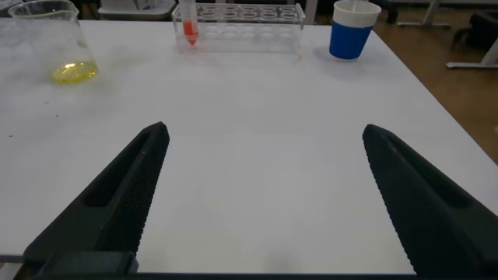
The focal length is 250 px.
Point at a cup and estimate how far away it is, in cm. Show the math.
Location: (359, 23)
Opposite edges: (332, 27), (370, 32)
Size in the image = √((370 - 332)² + (32 - 27)²) = 38 px
Actual size ≈ 6.5 cm
Distance = focal length · actual size / size in the image = 250 · 6.5 / 38 = 42.8 cm
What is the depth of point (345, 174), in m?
0.290
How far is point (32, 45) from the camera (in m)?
0.375
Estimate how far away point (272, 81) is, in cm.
43.2
